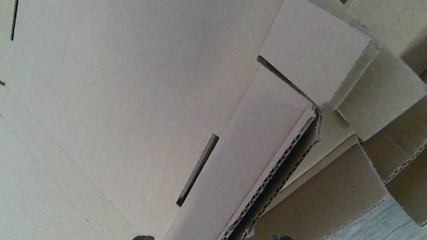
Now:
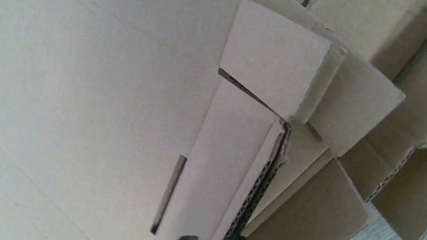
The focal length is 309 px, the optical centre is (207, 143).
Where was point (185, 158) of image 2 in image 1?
[217, 137]
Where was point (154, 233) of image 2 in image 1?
[180, 205]
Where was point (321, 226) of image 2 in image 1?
[341, 201]
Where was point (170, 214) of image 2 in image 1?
[198, 186]
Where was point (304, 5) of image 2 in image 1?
[343, 2]
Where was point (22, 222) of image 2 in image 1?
[51, 187]
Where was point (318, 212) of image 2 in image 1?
[339, 189]
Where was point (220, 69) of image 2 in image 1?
[259, 56]
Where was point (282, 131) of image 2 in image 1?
[313, 116]
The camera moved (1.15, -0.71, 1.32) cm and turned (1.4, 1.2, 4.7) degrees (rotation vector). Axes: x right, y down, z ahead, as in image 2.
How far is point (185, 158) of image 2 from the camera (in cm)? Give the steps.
Same point in image 1: (217, 137)
Lens distortion: small
Corrected for the turn = (217, 137) rotated by (-1.4, -1.2, -4.7) degrees = (210, 144)
Shift in x = 210 − 185 = 25 px
Pixels from centre = 210 − 207 = 3 px
Depth = (focal length × move right − pixels from centre × move ahead) ÷ shift = (309 × 1.15 − 3 × 1.32) ÷ 25 = (355.35 − 3.96) ÷ 25 = 351.39 ÷ 25 = 14.1 cm
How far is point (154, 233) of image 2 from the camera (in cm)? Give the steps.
Same point in image 1: (180, 205)
Lens distortion: small
Corrected for the turn = (180, 205) rotated by (-1.4, -1.2, -4.7) degrees = (179, 215)
Shift in x = 179 − 154 = 25 px
Pixels from centre = 179 − 207 = -28 px
Depth = (focal length × move right − pixels from centre × move ahead) ÷ shift = (309 × 1.15 − (-28) × 1.32) ÷ 25 = (355.35 − (-36.96)) ÷ 25 = 392.31 ÷ 25 = 15.7 cm
